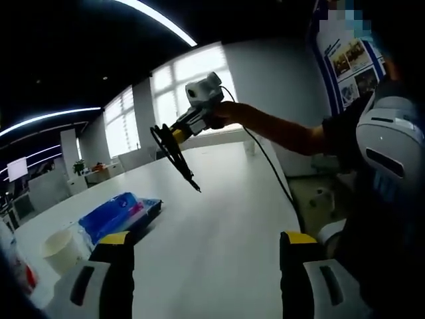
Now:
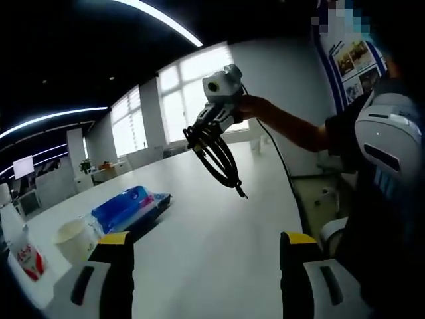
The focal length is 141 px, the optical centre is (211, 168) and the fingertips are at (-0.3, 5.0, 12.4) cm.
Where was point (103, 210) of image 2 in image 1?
[91, 219]
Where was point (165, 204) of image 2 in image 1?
[156, 210]
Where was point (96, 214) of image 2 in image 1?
[84, 224]
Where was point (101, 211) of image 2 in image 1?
[89, 220]
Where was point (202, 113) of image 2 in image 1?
[182, 116]
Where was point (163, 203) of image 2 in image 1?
[153, 210]
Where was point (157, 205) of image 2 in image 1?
[146, 212]
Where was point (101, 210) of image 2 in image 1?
[88, 219]
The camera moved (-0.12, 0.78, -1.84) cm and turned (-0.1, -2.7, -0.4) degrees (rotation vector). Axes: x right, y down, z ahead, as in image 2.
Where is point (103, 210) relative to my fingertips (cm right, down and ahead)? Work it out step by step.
Match in image 1: (91, 219)
Lens distortion: too large to triangulate
Depth by eye ≈ 20.0 cm
Right of the camera ≈ -20.2 cm
Down from the camera ≈ 7.8 cm
Offset = (right, down, depth) - fingertips = (-20.2, 7.8, 20.0) - (-0.3, 5.0, 12.4) = (-19.9, 2.8, 7.6) cm
Would closing now pinch that exact spot? no
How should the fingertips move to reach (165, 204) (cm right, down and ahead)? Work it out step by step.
Match in image 1: (156, 210)
Lens distortion: small
With the camera's turn undone = (156, 210) rotated by (0.1, 2.7, 0.4) degrees = (163, 209)
Disparity in y = 209 - 204 = 5 px, too small to triangulate
Depth by eye ≈ 33.7 cm
Right of the camera ≈ -11.5 cm
Down from the camera ≈ 9.0 cm
Offset = (right, down, depth) - fingertips = (-11.5, 9.0, 33.7) - (-0.3, 5.0, 12.4) = (-11.2, 4.0, 21.3) cm
Would closing now pinch that exact spot? no
